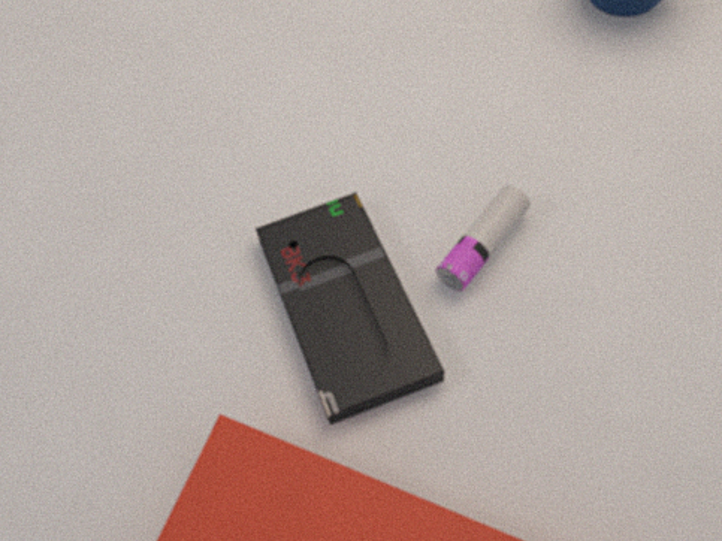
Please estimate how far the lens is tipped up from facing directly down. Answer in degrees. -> 29 deg
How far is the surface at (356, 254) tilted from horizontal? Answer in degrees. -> 0 deg
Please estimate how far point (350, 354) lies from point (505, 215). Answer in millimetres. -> 87 mm
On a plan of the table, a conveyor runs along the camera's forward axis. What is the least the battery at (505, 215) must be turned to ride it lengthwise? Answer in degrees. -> 43 deg
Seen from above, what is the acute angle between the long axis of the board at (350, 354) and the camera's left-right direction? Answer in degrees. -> 68 deg
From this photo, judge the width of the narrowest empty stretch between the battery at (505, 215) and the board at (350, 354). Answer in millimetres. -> 16 mm
